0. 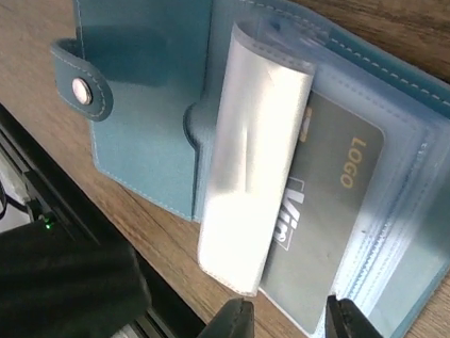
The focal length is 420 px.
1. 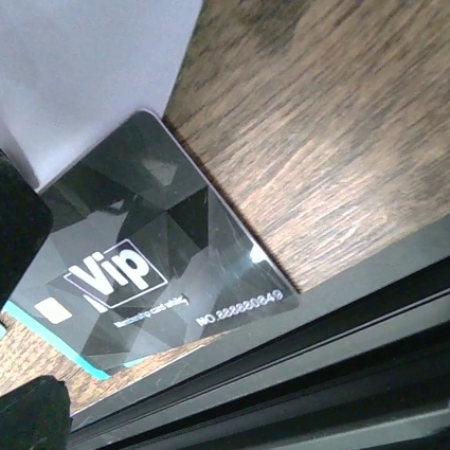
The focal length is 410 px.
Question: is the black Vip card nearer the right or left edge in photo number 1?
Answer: left

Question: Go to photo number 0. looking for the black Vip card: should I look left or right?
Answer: right

